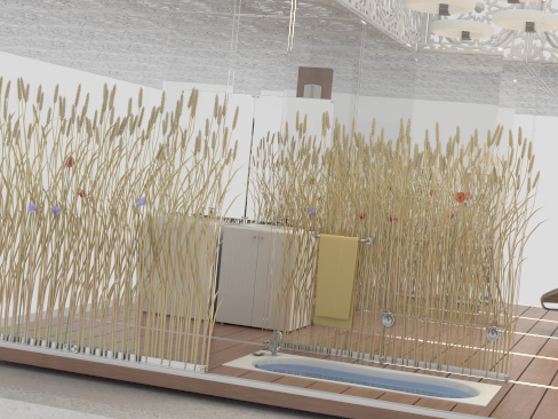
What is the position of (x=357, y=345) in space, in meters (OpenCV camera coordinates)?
(0.55, 0.96, 7.16)

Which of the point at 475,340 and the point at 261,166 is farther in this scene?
the point at 261,166

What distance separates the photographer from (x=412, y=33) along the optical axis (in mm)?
7022

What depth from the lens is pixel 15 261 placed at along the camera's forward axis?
6668mm

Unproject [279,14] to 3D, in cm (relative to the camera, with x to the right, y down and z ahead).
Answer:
(1, -189, 980)

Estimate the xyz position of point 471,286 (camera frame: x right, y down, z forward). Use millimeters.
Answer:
(1316, 527, 6879)

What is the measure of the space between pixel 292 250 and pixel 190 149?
4.69ft

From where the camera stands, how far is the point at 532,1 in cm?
674

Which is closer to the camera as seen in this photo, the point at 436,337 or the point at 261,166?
the point at 436,337

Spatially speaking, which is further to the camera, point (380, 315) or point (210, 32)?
point (380, 315)

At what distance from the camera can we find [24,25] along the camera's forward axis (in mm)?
6641

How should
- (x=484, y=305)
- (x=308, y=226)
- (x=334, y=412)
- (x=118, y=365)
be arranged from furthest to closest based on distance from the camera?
(x=308, y=226)
(x=484, y=305)
(x=118, y=365)
(x=334, y=412)

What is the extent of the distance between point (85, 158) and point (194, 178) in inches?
30.4

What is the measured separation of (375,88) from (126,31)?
1809 millimetres

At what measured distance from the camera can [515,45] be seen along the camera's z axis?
6774mm

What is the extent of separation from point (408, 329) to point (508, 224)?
1.00m

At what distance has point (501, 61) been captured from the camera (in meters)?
6.81

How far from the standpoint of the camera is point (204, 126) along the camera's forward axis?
20.3 ft

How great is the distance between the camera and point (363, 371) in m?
6.86

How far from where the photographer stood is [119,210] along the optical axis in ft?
21.0

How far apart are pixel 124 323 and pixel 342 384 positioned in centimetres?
141

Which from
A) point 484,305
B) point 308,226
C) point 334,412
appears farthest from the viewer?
point 308,226

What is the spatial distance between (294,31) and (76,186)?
1.98 meters
